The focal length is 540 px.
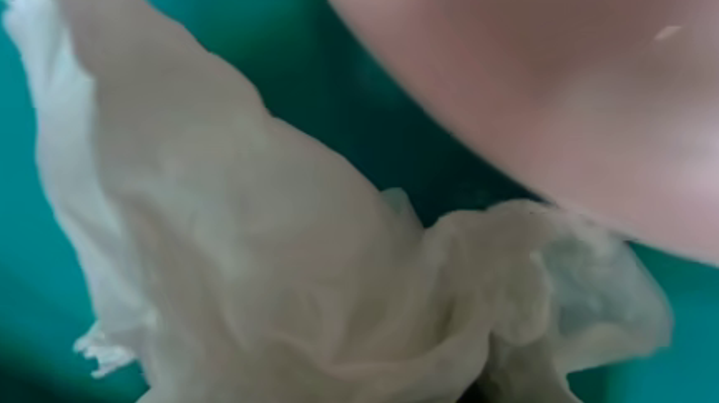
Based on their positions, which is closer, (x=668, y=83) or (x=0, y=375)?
(x=668, y=83)

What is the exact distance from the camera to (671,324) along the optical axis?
9.6cm

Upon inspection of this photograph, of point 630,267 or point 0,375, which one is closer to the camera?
point 630,267

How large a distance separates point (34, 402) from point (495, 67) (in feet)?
0.400

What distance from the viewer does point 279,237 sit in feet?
0.320

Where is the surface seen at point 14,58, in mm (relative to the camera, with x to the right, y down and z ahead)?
(-65, -27, 111)

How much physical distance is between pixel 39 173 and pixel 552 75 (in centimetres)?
10.0

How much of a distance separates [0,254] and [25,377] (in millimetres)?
28

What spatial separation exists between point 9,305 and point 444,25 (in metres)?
0.108

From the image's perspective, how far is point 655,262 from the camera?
0.094 m

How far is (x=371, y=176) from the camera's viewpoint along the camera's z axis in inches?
4.03

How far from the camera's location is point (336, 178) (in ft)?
0.322

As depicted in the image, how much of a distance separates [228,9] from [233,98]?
1.7cm

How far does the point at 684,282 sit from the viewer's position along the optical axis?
9.4 centimetres

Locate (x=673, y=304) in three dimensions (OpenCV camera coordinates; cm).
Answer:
(5.9, 2.0, 9.5)

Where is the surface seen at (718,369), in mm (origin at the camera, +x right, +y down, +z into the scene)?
(69, 33, 96)

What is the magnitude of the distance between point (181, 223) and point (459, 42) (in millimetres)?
57

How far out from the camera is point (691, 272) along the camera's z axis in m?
0.094

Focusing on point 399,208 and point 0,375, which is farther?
point 0,375

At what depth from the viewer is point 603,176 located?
82 mm

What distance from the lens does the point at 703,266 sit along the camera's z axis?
93 mm
